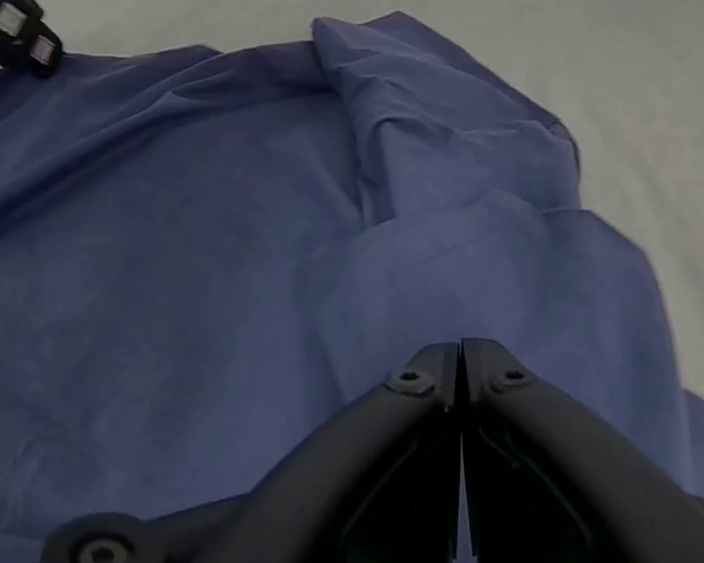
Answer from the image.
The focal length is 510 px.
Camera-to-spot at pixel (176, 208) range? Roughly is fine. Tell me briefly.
I'd estimate 28 cm.
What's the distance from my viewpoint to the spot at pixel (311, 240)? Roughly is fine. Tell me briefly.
It's roughly 25 cm from the lens.
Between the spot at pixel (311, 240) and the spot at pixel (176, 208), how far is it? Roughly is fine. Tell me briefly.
Estimated: 8 cm.
